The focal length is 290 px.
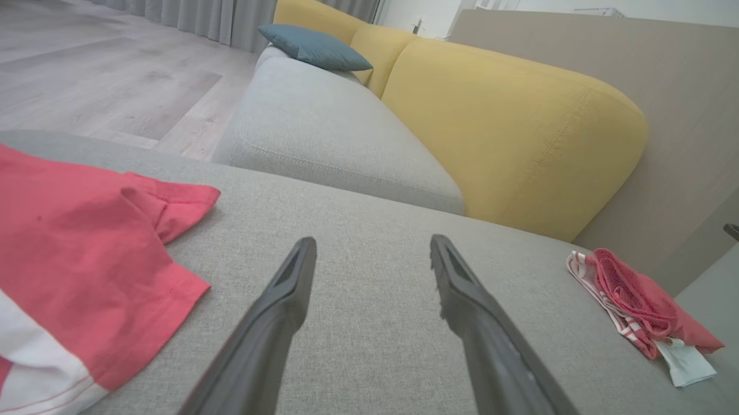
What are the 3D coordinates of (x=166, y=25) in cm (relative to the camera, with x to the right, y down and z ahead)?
(-201.2, -180.3, 285.5)

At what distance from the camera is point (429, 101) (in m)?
1.067

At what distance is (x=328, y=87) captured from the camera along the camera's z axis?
41.30 inches

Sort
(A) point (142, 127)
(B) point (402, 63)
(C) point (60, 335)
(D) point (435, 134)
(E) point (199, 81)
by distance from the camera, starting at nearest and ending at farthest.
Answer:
1. (C) point (60, 335)
2. (D) point (435, 134)
3. (A) point (142, 127)
4. (B) point (402, 63)
5. (E) point (199, 81)

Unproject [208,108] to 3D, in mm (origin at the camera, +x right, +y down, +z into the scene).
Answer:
(-807, -497, 1463)

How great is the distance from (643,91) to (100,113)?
1.726 m

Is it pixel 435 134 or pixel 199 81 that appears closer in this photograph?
pixel 435 134

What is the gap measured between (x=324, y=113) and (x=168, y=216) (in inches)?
22.12

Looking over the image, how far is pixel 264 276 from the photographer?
0.220 meters

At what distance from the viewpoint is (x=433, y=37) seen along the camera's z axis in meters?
1.857

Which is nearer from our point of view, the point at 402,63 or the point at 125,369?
the point at 125,369

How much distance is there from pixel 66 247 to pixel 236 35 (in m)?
3.698

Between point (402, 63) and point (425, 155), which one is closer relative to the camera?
point (425, 155)

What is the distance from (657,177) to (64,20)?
10.576 ft

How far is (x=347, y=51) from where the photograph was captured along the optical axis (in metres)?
1.629

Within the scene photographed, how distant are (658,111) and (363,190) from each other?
743mm

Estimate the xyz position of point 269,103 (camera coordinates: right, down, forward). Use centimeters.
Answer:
(-23.2, -24.2, 68.6)

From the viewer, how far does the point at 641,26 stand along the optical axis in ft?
2.425

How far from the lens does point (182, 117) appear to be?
1.263 meters

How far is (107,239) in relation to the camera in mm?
159

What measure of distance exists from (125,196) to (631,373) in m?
0.469

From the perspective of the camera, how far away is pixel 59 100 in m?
1.027

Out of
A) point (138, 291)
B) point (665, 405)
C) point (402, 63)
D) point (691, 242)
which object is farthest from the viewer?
point (402, 63)
